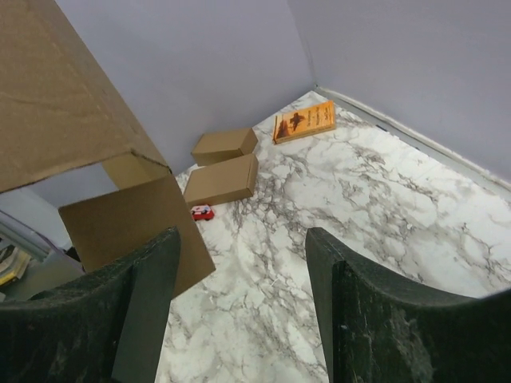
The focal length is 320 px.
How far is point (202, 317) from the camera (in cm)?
60.1
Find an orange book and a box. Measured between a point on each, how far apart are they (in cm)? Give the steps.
Orange book: pixel (313, 120), depth ≈ 85.7 cm
Box: pixel (219, 147), depth ≈ 90.0 cm
Offset across the image ≈ 27.0 cm
Depth offset = 90.0 - 85.7 = 4.3 cm
Straight-line distance = sqrt(offset across the image^2 + depth offset^2) = sqrt(27.0^2 + 4.3^2) = 27.3 cm
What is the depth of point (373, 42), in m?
0.67
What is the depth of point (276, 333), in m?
0.52
